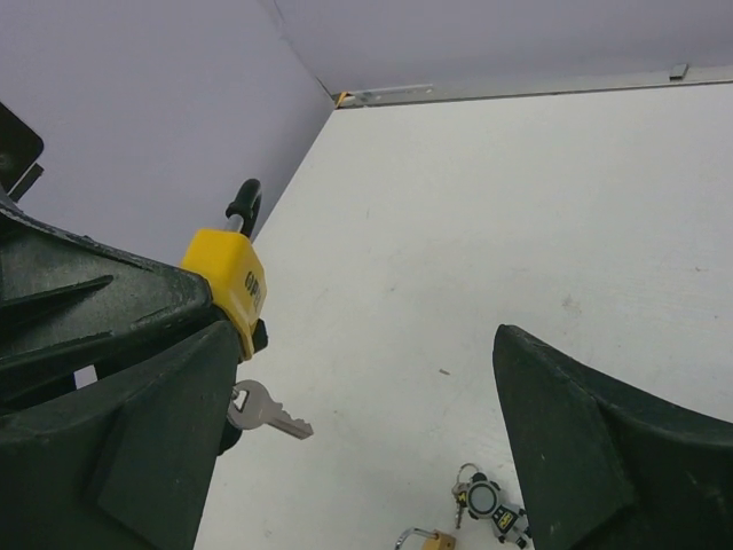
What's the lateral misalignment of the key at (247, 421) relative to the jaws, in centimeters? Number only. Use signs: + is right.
-4.9

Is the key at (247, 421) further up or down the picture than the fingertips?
down

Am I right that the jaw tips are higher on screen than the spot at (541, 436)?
yes

